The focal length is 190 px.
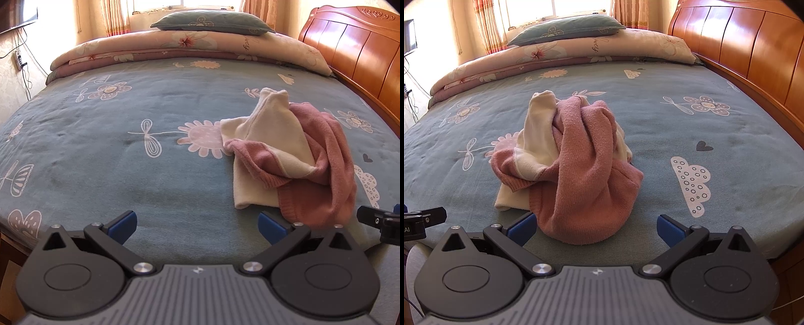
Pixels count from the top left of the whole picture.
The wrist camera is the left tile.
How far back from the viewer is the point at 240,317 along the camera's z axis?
0.125ft

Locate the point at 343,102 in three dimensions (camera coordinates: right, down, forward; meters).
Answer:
(0.657, -0.301, 0.609)

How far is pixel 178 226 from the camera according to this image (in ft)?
0.859

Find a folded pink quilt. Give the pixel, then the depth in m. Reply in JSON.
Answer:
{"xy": [174, 49], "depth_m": 0.895}

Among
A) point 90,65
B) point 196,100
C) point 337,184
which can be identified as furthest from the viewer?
point 90,65

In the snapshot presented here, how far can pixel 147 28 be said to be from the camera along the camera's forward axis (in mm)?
1925

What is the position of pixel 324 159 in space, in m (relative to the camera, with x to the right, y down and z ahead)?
(0.189, -0.014, 0.233)

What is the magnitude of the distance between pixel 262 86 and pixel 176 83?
0.322 meters

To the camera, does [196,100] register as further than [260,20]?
No

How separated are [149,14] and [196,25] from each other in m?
1.696

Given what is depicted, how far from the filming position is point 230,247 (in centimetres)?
24.0

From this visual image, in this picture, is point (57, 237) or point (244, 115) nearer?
point (57, 237)

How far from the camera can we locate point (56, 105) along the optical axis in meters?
0.574

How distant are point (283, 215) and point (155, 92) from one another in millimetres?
525

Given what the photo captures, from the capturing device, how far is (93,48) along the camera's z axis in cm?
85.6

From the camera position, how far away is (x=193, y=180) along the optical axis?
1.043 ft

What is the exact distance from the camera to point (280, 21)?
5.651ft

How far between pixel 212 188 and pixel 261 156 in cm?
9.7

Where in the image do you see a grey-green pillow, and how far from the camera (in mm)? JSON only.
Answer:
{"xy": [213, 23], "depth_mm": 826}
